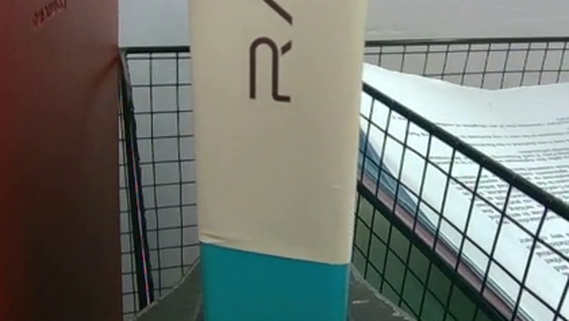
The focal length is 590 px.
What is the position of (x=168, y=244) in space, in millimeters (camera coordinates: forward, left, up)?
(371, 74, -54)

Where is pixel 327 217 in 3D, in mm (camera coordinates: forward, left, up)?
(73, -5, -7)

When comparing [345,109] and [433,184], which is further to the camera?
[433,184]

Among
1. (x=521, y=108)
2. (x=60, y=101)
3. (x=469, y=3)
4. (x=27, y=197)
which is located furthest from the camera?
(x=469, y=3)

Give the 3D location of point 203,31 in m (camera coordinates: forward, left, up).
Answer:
(0.067, 0.009, 0.015)

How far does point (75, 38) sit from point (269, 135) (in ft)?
0.41

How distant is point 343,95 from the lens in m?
0.07

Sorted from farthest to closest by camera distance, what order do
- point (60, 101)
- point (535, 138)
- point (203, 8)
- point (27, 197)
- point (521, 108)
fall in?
point (521, 108)
point (535, 138)
point (60, 101)
point (27, 197)
point (203, 8)

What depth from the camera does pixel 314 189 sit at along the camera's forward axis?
0.237ft

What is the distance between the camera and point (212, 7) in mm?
66

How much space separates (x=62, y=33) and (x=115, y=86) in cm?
8.6

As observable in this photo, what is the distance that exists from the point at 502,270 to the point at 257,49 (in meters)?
0.13

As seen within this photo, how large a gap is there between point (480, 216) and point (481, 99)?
0.15 meters

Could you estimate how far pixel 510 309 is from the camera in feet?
0.54

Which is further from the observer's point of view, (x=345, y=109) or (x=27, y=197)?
(x=27, y=197)

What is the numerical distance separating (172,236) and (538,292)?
250 millimetres

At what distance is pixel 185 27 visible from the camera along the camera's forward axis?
13.63 inches

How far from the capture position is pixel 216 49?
0.07m

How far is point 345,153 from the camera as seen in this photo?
2.80 inches

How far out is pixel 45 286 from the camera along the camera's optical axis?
6.03 inches

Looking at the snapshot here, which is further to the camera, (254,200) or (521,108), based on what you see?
(521,108)

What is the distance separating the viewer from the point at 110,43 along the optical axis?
23.1 cm
